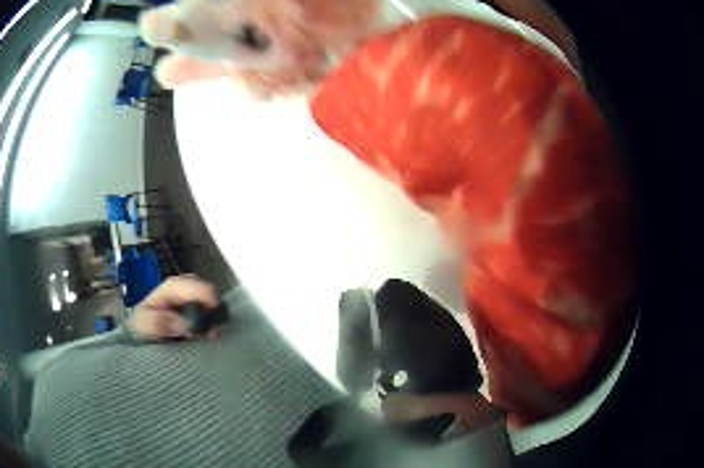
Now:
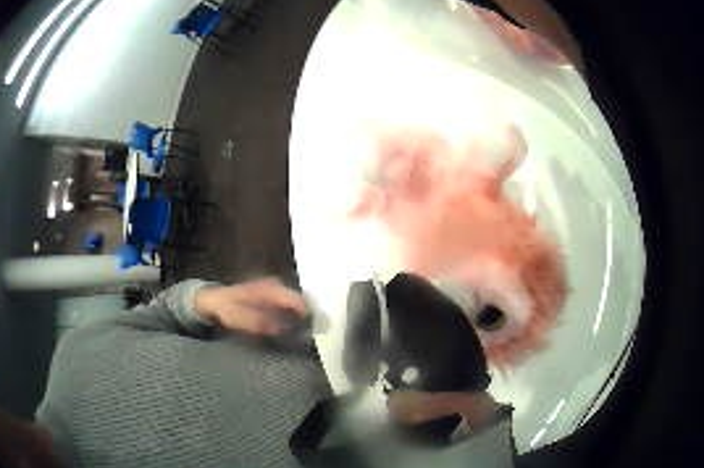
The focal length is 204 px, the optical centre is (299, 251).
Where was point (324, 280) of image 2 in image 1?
[207, 178]
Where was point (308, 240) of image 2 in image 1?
[192, 157]
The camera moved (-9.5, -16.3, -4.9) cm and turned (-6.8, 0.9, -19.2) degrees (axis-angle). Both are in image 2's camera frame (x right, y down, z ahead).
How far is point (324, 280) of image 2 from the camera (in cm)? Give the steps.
Same point in image 1: (207, 178)
Lens distortion: too large to triangulate
Depth ≈ 23.6 cm
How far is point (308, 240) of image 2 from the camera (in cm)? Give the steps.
Same point in image 1: (192, 157)
Lens distortion: too large to triangulate
Depth ≈ 24.7 cm
